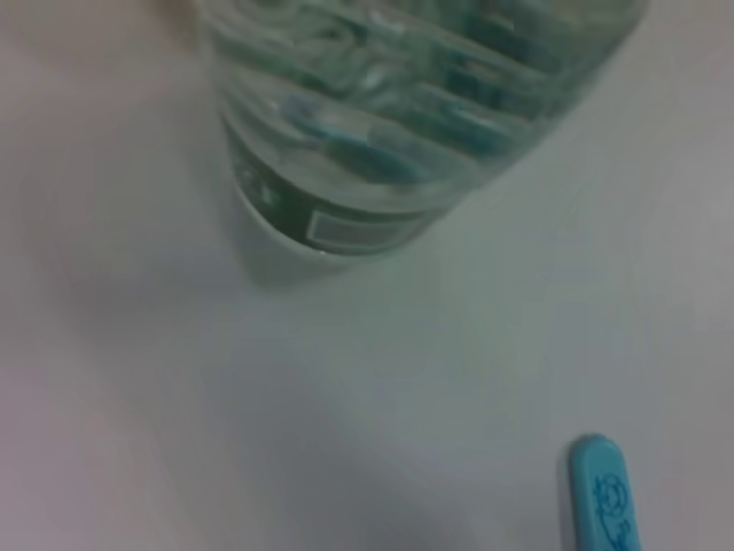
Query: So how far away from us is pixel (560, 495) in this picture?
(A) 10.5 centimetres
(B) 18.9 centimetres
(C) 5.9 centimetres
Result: B
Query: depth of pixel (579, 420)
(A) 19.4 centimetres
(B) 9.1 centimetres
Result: A
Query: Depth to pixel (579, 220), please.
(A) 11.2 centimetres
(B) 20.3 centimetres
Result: B
